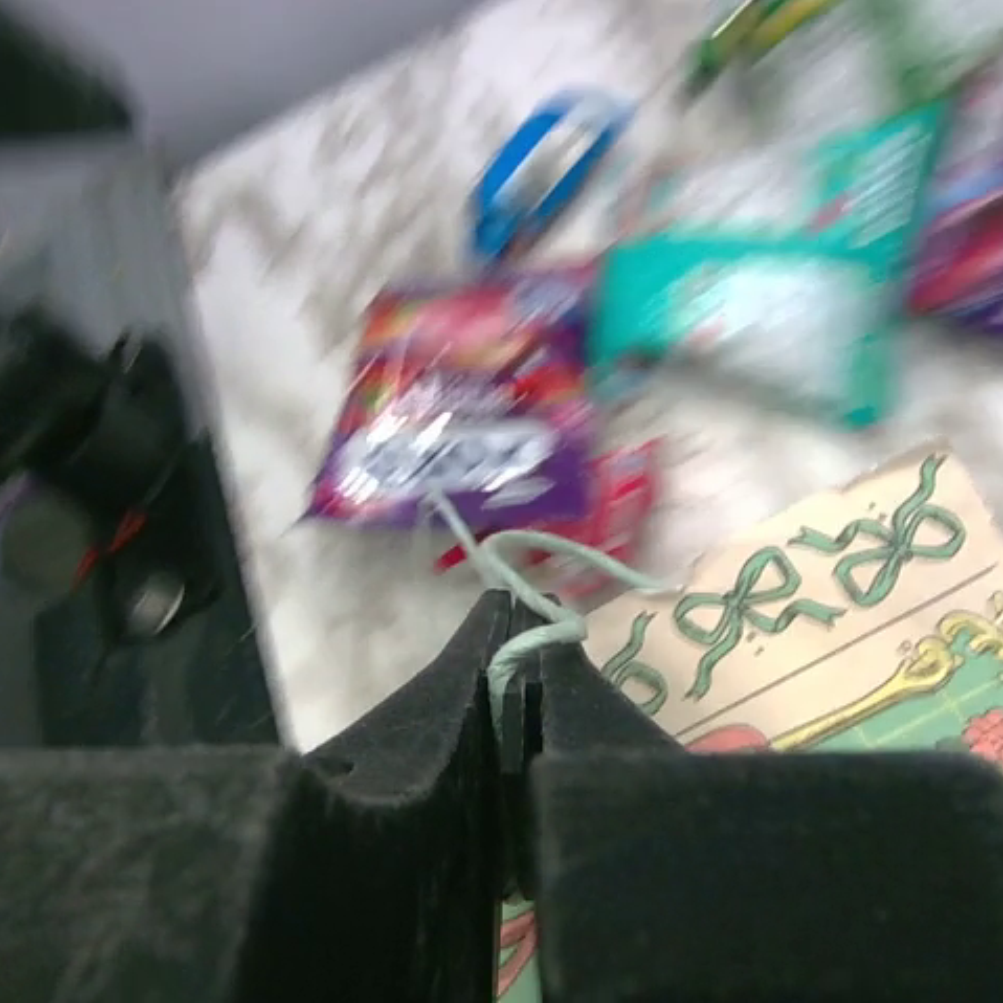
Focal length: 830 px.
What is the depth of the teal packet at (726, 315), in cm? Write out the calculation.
True size ≈ 13.3 cm
Edge pixels: (598, 298), (893, 339)
Apparent size = √((893 - 598)² + (339 - 298)²) = 298 px
Distance from the camera = focal length · true size / apparent size = 830 · 13.3 / 298 = 37.0 cm
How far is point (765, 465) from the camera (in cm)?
36.9
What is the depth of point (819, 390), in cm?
35.4
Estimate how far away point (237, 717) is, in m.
0.387
